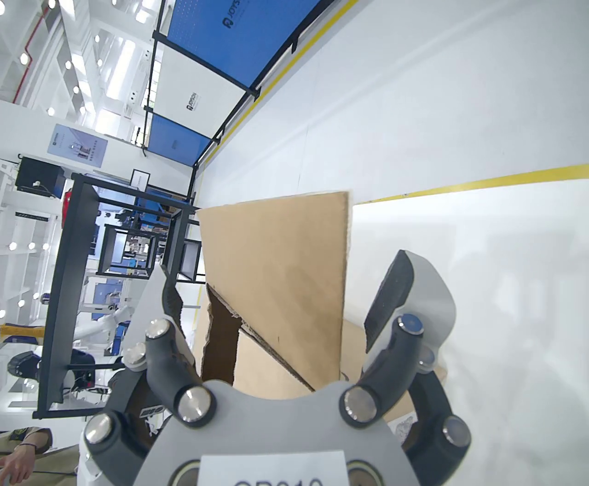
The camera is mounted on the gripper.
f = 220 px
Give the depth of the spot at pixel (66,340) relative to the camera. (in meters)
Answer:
Roughly 0.760 meters from the viewpoint.
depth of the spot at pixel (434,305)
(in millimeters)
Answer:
I'd estimate 77 millimeters.
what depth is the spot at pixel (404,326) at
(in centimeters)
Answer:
The camera is 7.1 centimeters from the spot at pixel (404,326).
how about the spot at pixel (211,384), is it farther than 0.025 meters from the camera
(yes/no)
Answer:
yes
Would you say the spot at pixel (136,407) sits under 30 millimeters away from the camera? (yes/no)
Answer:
no
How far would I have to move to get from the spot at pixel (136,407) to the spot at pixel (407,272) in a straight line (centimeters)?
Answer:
Straight line: 10.2 centimeters.
